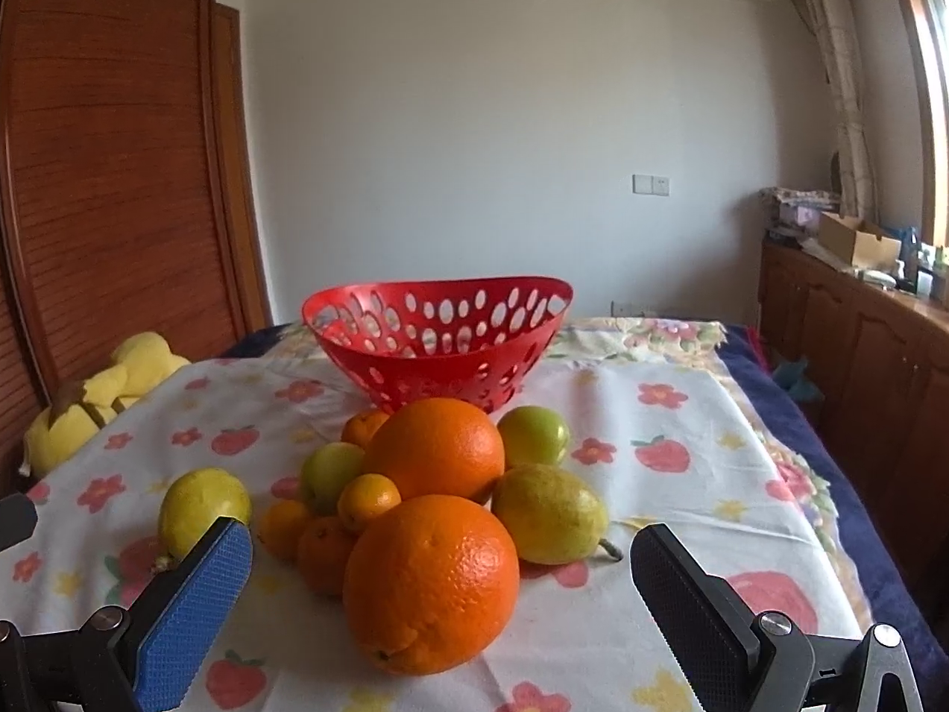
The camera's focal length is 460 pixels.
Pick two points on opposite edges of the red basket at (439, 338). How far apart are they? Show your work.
True size ≈ 17.3 cm
Edge pixels: (325, 352), (548, 342)
Apparent size = √((548 - 325)² + (352 - 342)²) = 223 px
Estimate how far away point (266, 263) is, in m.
2.271
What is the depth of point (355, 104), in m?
1.810
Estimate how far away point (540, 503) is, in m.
0.231
